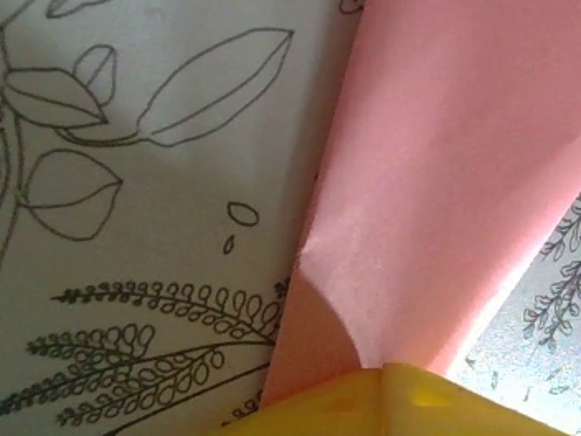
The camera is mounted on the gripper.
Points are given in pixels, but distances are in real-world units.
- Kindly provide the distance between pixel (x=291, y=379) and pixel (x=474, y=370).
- 1.4 inches
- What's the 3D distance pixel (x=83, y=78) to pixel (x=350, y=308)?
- 1.7 inches
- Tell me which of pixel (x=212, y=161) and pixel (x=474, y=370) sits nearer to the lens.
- pixel (x=212, y=161)
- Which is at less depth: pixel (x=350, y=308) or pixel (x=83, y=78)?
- pixel (x=83, y=78)
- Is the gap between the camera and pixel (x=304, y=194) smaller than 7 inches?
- yes
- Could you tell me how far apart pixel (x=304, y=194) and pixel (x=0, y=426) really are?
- 1.6 inches
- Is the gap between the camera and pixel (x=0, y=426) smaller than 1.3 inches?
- no
